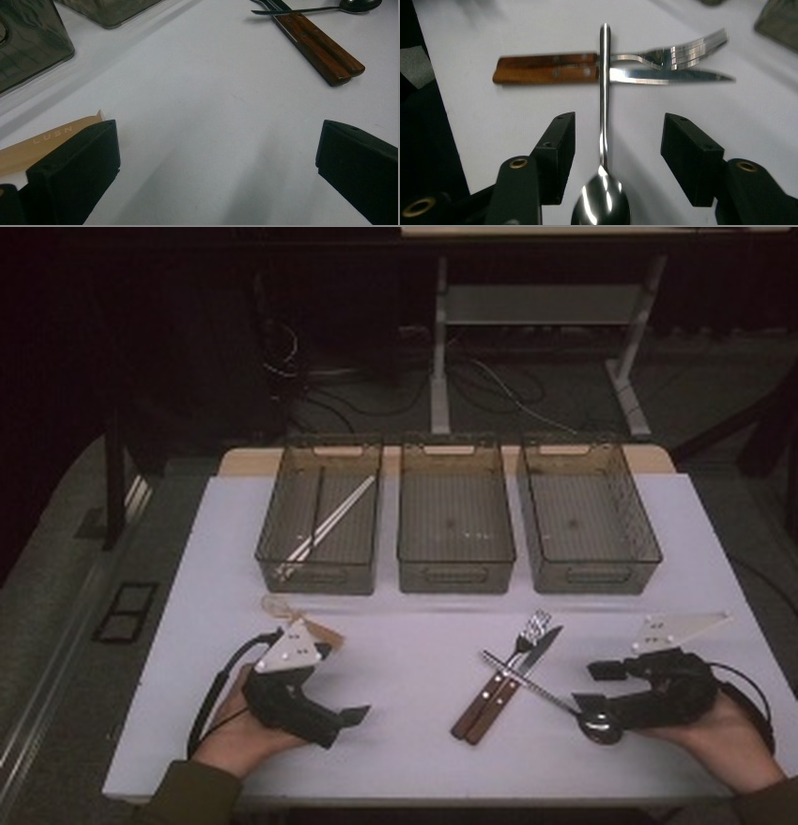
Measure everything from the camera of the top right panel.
[INFO] direct distance the fork at (662, 53)–the knife at (662, 78): 1.0 in.
[INFO] farther object (the spoon at (602, 141) | the fork at (662, 53)): The fork.
[INFO] the knife at (662, 78) camera distance: 6.4 in.
[INFO] depth to pixel (786, 41): 6.3 in.
[INFO] depth to pixel (484, 167): 6.2 in.
[INFO] 3D dist the spoon at (602, 141) to pixel (597, 79): 2.1 in.
[INFO] pixel (547, 27) depth from viewpoint: 8.7 in.
[INFO] foreground pick, pixel (514, 129) vs pixel (512, 17): Pixel (514, 129).
